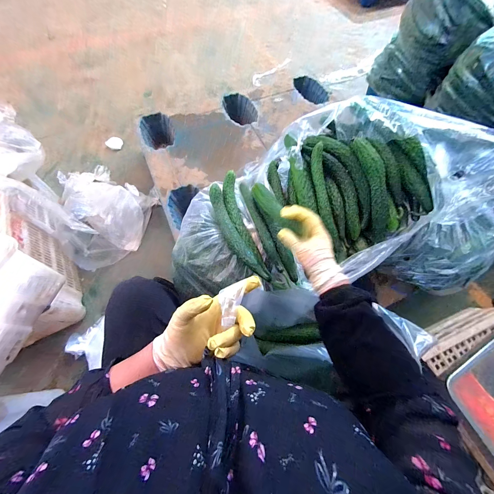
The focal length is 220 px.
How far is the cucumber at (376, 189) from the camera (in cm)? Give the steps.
Opposite edges: (360, 137), (383, 240)
Real size: about 26.8 cm
Size in pixels = sqrt((383 - 360)^2 + (240 - 137)^2) = 106 px
Distance = focal length * real size / size in pixels = 220 * 26.8 / 106 = 55.6 cm
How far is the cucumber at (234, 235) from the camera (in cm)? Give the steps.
Opposite edges: (212, 184), (267, 282)
Real size: about 26.9 cm
Size in pixels = sqrt((267 - 212)^2 + (282 - 184)^2) = 112 px
Distance = focal length * real size / size in pixels = 220 * 26.9 / 112 = 52.8 cm
